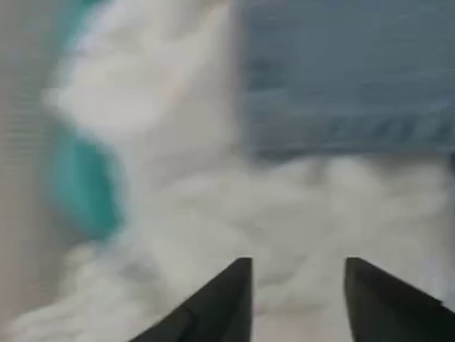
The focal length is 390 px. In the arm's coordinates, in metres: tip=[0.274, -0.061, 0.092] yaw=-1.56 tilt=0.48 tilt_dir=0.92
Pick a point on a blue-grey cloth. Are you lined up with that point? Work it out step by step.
Blue-grey cloth: pixel (447, 71)
Going straight down, the gripper lands at: (332, 257)
Offset right in the image ≈ 0.038 m
Offset up in the image ≈ 0.061 m
Image right, in the arm's axes = (cos(yaw), sin(yaw)) = (cos(-1.56), sin(-1.56)) = (0.011, -1.000)
Image up, in the arm's axes = (-sin(yaw), cos(yaw)) = (1.000, 0.011)
Move = offset right × image right + offset up × image up = 0.038 × (0.011, -1.000) + 0.061 × (1.000, 0.011) = (0.061, -0.037) m
New position = tip + move = (0.274, -0.061) + (0.061, -0.037) = (0.335, -0.098) m
Length of the move = √(0.061² + (-0.037)²) = 0.071 m
Lined up (within 0.02 m)? 0.071 ≥ 0.02, so no
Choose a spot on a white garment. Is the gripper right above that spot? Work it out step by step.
White garment: pixel (302, 213)
Going straight down, the gripper lands at: (332, 257)
Offset right in the image ≈ -0.011 m
Offset up in the image ≈ 0.016 m
Image right, in the arm's axes = (cos(yaw), sin(yaw)) = (cos(-1.56), sin(-1.56)) = (0.011, -1.000)
Image up, in the arm's axes = (-sin(yaw), cos(yaw)) = (1.000, 0.011)
Move = offset right × image right + offset up × image up = -0.011 × (0.011, -1.000) + 0.016 × (1.000, 0.011) = (0.016, 0.011) m
New position = tip + move = (0.274, -0.061) + (0.016, 0.011) = (0.290, -0.050) m
Length of the move = √(0.016² + 0.011²) = 0.019 m
Lined up (within 0.02 m)? 0.019 < 0.02, so yes
